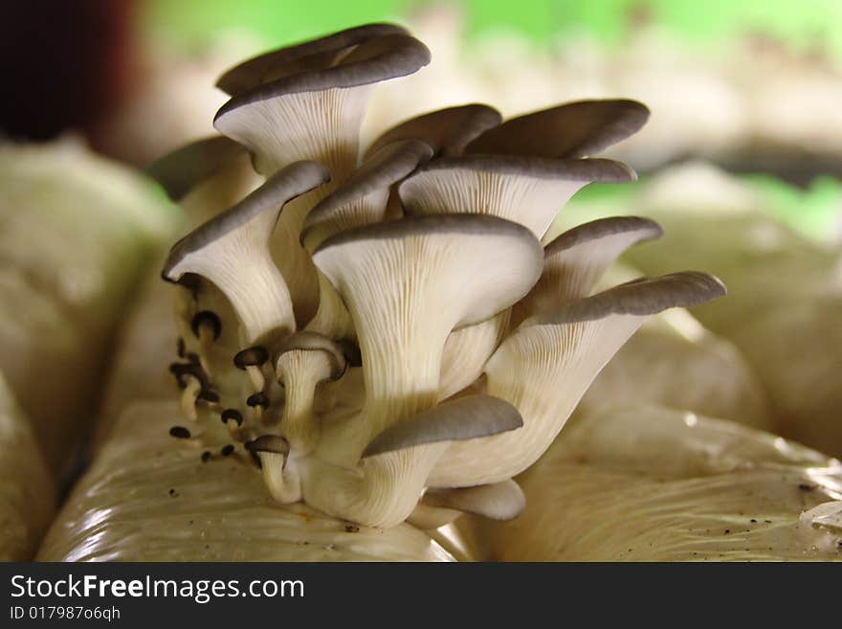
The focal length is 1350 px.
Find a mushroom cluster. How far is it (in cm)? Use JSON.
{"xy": [396, 284], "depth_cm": 37.6}
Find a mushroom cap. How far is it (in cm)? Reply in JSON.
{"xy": [505, 186], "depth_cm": 37.4}
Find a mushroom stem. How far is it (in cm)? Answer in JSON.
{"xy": [301, 395], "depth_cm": 40.4}
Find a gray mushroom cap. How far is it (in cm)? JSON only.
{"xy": [343, 71], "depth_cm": 37.0}
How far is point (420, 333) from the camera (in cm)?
38.6
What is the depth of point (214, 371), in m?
0.439
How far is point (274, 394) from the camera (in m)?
0.417
